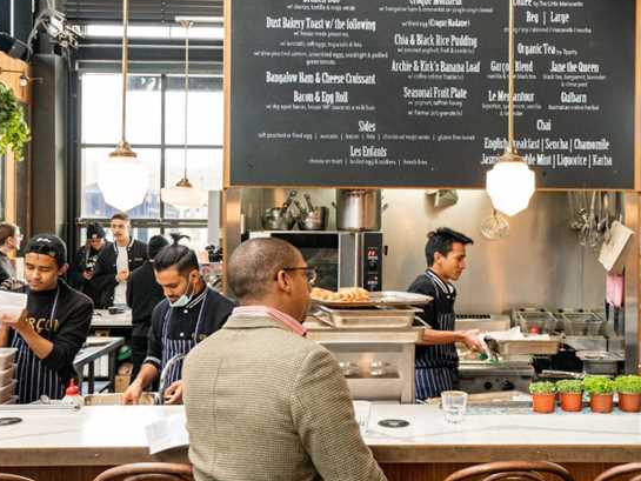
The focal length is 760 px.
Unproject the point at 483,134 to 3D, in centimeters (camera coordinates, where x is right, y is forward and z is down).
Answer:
(79, 361, -51)

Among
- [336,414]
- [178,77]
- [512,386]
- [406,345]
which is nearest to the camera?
[336,414]

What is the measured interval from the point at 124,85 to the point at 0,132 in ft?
15.8

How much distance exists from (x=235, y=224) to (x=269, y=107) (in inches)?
25.4

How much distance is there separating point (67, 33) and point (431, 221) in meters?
4.79

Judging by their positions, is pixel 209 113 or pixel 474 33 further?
pixel 209 113

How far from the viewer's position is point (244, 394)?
6.36 feet

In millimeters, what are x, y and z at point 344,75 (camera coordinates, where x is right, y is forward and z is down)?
(114, 3622, -790)

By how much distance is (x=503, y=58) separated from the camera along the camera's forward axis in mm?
3611

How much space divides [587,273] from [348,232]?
185 centimetres

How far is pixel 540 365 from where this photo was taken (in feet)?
16.4

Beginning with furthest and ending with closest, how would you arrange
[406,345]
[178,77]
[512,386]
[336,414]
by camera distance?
1. [178,77]
2. [512,386]
3. [406,345]
4. [336,414]

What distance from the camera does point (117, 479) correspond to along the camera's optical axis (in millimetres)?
2711

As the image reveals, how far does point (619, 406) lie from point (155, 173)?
6.86 meters

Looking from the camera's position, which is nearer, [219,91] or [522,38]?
[522,38]

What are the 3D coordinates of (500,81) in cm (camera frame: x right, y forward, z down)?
(87, 360, -77)

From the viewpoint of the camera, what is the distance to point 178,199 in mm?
7300

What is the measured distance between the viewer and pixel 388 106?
362 centimetres

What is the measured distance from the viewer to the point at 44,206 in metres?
8.25

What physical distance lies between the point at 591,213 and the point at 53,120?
5700mm

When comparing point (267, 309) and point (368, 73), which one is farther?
point (368, 73)

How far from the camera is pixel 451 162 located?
11.8 ft

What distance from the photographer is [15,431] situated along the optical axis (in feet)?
8.90
